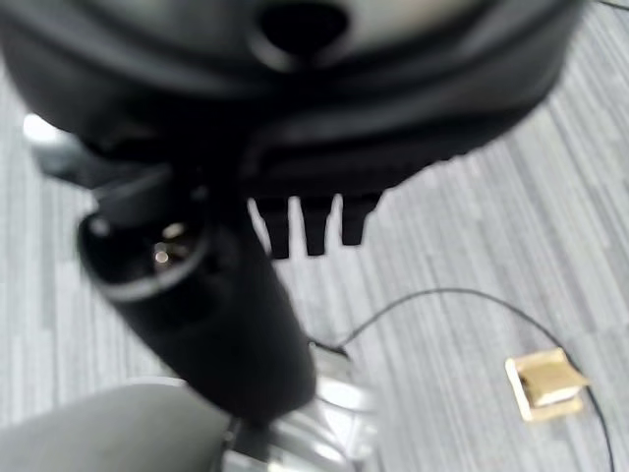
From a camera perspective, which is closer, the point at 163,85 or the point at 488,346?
the point at 163,85

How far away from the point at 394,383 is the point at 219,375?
2.585 feet

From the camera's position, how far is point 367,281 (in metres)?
0.84

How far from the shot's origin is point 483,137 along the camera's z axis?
6.1 centimetres

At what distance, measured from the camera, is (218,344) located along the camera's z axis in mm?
88

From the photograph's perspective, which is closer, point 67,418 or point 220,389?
point 220,389

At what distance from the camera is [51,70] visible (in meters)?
0.05

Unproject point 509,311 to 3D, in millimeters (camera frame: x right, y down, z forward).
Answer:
(530, 176, 808)

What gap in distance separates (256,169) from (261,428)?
0.581 ft

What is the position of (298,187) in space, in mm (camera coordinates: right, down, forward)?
(-4, -15, 75)

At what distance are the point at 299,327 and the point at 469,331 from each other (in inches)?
32.17

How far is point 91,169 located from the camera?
6.4cm

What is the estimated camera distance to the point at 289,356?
0.410 feet

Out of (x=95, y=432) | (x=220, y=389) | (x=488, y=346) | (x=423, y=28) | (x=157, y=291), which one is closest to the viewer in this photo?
(x=423, y=28)

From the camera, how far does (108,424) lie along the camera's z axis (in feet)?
0.52

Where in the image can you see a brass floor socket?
(545, 384)

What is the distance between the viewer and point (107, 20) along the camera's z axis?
0.04 m
